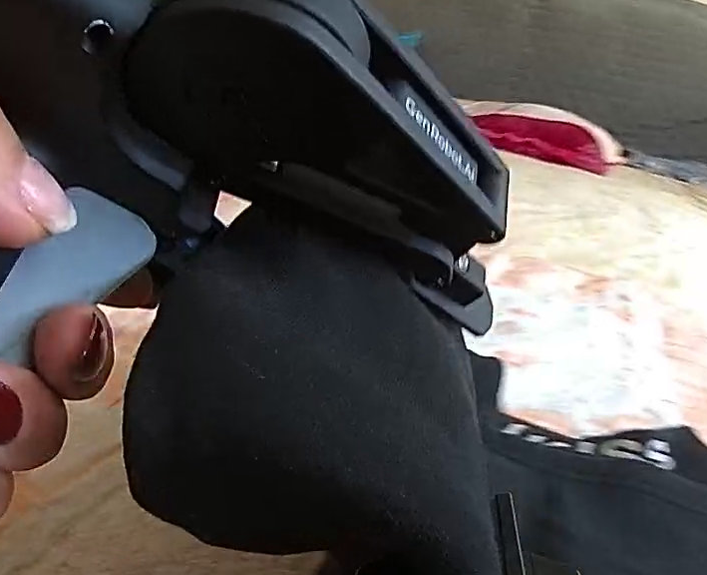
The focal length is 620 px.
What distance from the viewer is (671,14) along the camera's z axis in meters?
1.733

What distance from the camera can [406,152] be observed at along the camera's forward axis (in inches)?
4.48

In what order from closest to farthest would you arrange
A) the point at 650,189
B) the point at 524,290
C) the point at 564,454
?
the point at 564,454 < the point at 524,290 < the point at 650,189

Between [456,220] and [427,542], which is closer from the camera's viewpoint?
[427,542]

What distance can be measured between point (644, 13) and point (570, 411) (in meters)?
1.917

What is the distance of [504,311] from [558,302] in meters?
0.067

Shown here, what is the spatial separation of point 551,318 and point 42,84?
0.465m

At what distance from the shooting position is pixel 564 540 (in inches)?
8.78

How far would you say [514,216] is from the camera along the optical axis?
2.819 feet

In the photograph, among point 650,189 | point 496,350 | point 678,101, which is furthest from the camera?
point 678,101

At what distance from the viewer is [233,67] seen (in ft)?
0.312

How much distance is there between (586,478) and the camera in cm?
27.0

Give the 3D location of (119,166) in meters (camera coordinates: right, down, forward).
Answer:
(-0.043, -0.022, 0.104)

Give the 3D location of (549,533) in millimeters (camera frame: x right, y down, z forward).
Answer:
(79, 101, 227)

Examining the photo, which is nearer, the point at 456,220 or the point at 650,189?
the point at 456,220

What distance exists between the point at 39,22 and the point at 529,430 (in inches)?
11.68

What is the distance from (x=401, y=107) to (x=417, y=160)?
12mm

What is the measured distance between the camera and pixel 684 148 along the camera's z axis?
1734mm

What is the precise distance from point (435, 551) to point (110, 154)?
0.277 ft

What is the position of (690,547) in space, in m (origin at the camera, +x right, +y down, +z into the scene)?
(0.144, 0.112, 0.218)

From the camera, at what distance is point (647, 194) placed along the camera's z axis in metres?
1.229

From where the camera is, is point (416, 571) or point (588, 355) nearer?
point (416, 571)

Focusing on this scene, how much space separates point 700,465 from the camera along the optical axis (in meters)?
0.275
